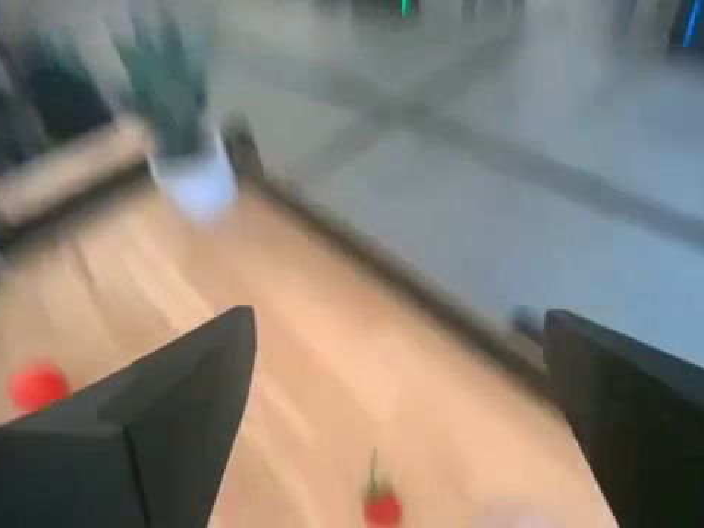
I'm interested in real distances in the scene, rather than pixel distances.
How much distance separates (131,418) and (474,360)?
0.378 m

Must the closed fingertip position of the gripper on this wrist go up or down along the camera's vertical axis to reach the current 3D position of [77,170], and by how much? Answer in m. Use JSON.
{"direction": "up", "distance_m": 0.152}

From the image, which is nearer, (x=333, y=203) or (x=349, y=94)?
(x=333, y=203)

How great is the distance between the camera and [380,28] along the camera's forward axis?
2.925m

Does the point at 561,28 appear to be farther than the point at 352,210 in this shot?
Yes

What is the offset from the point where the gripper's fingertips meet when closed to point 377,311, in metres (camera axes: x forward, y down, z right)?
(0.351, 0.027, 0.014)

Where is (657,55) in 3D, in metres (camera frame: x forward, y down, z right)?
(2.309, -1.029, 1.506)

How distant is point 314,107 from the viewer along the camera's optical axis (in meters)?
2.454

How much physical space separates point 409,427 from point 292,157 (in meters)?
1.939

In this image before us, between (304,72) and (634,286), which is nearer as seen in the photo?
(634,286)

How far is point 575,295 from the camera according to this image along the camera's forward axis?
4.851ft

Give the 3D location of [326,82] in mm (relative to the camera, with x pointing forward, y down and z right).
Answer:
(2604, -994, -140)

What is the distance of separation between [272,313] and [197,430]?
397 millimetres

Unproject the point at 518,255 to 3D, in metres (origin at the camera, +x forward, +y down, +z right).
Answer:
(1.616, -0.028, 0.568)

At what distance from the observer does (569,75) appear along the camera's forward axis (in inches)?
91.21

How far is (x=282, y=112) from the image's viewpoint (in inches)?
97.19

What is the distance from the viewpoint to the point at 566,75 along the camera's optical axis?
232.1 centimetres

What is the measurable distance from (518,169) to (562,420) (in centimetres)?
171.1

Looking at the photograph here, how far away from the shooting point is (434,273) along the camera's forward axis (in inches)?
63.76

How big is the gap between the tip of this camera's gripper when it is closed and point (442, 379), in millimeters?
313

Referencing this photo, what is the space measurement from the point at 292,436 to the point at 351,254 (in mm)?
200

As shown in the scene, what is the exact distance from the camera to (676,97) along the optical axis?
2068 mm

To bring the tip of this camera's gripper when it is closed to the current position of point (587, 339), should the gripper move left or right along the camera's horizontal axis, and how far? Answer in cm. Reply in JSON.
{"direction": "right", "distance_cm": 3.4}

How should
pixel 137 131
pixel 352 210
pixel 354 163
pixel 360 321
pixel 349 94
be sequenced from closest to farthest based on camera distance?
pixel 360 321 → pixel 137 131 → pixel 352 210 → pixel 354 163 → pixel 349 94

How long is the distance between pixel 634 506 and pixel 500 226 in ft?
5.663

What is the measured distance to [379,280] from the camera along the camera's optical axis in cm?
48.4

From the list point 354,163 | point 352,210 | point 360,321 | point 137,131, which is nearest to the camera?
point 360,321
